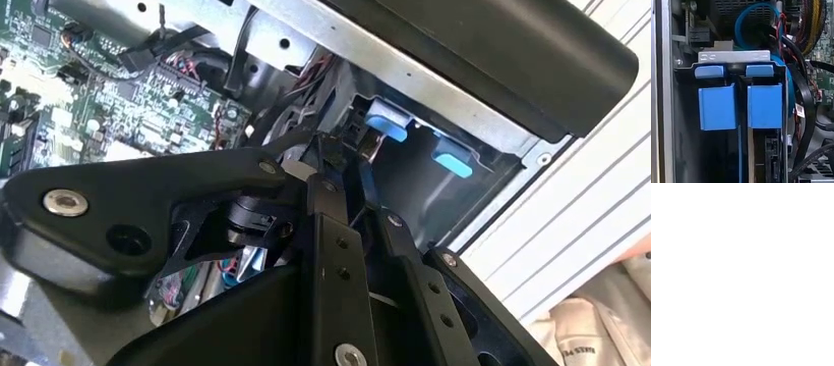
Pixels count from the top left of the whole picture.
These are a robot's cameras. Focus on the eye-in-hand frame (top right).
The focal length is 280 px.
### How far apart, point to point, are point (700, 32) and the disk at (769, 152)?
9.1 cm

### In this picture, how far from the camera is point (747, 117)?
16.8 cm

### How far from the camera would you say the disk at (769, 152) is?
16.9 cm

